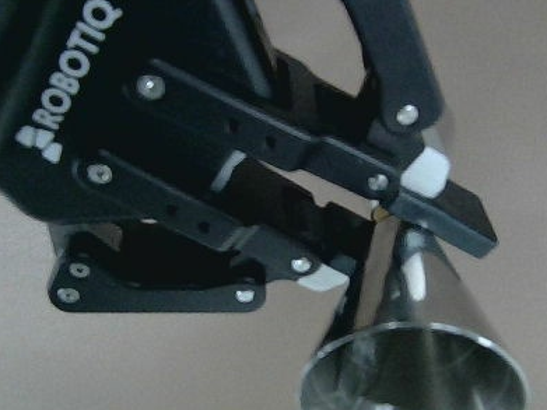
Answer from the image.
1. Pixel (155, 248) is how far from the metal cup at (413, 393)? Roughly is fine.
approx 81 millimetres
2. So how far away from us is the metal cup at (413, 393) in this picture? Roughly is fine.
That's 153 millimetres.
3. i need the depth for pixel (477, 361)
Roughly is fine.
It's about 146 millimetres away.
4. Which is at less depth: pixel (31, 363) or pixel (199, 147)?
Pixel (199, 147) is closer to the camera.
